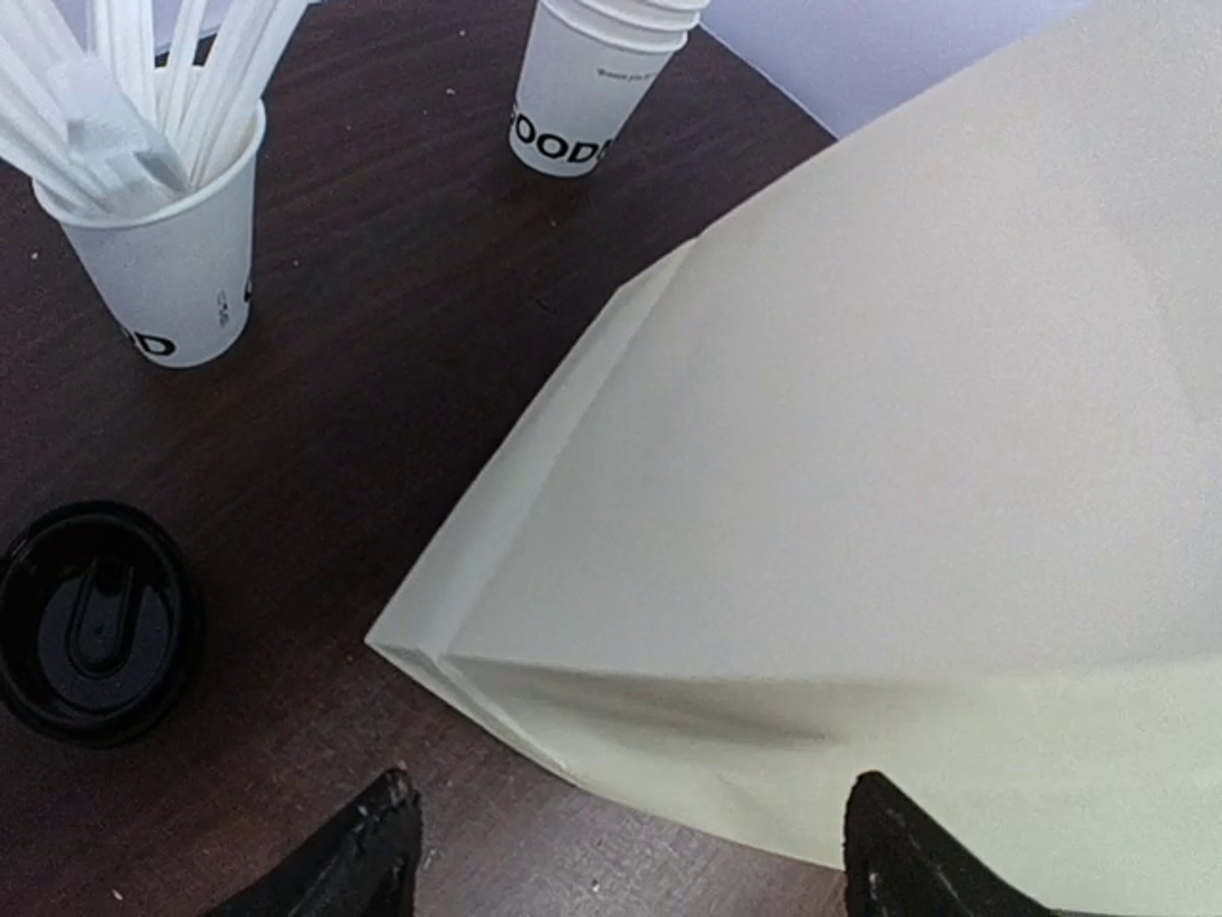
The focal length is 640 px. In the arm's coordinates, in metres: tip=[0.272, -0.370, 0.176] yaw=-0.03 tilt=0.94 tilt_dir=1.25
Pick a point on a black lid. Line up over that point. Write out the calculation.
Black lid: at (100, 606)
Spot straight below the gripper: (480, 784)
Gap right in the picture ≈ -0.157 m
Gap up in the picture ≈ 0.042 m
Picture right, in the arm's axes = (cos(yaw), sin(yaw)) = (cos(-0.03), sin(-0.03)) = (1.000, -0.030)
Picture up, in the arm's axes = (-sin(yaw), cos(yaw)) = (0.030, 1.000)
Move = gap right × picture right + gap up × picture up = -0.157 × (1.000, -0.030) + 0.042 × (0.030, 1.000) = (-0.156, 0.047) m
Goal = tip + move = (0.272, -0.370) + (-0.156, 0.047) = (0.116, -0.323) m
Distance to move = √((-0.156)² + 0.047²) = 0.163 m
Already lined up (within 0.02 m)? 0.163 ≥ 0.02, so no
